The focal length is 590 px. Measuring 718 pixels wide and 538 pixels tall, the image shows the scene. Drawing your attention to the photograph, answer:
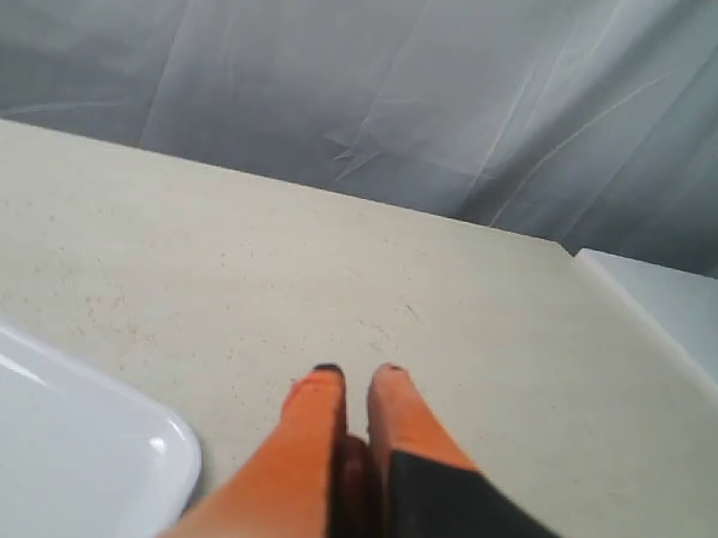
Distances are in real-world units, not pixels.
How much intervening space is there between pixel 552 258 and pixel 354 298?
434 mm

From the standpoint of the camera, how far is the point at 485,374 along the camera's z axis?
0.49 m

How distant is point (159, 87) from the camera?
1.913ft

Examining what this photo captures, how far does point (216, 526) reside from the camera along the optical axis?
65 millimetres

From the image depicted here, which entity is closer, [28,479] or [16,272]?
[28,479]

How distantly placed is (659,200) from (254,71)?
0.77 metres

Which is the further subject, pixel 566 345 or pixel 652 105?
pixel 652 105

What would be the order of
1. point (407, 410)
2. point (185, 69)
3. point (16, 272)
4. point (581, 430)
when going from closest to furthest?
point (407, 410) < point (16, 272) < point (581, 430) < point (185, 69)

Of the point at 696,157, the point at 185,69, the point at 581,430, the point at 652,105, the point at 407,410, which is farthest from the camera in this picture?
the point at 696,157

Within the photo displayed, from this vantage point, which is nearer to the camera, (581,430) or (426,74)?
(581,430)

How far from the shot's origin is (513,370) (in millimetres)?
516

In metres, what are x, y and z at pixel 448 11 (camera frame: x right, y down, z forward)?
(0.099, -0.286, 0.655)

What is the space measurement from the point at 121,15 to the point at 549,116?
554 mm

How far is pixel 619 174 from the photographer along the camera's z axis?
949mm

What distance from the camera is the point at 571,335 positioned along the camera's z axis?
25.22 inches

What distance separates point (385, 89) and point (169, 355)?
46.2 centimetres

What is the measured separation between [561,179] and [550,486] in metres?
0.59

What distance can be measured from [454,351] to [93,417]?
294 mm

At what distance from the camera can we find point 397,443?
0.09 meters

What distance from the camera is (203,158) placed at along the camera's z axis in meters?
0.65

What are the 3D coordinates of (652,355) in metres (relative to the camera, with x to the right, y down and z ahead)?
(0.345, 0.101, 0.714)

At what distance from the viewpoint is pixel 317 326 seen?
0.42m

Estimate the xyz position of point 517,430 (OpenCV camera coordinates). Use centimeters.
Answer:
(11.7, 11.9, 44.8)
